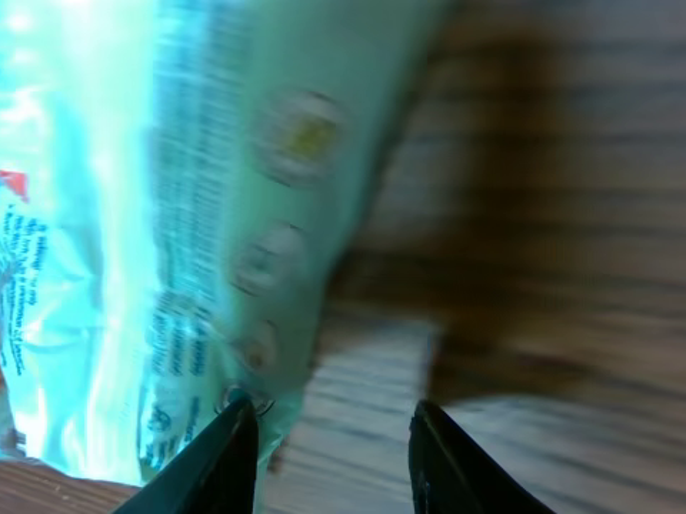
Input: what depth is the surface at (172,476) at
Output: 63 mm
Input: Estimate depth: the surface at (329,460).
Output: 117 mm
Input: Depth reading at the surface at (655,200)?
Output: 79 mm
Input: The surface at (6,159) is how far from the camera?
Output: 75 mm
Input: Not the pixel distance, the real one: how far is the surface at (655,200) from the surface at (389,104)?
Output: 48 mm
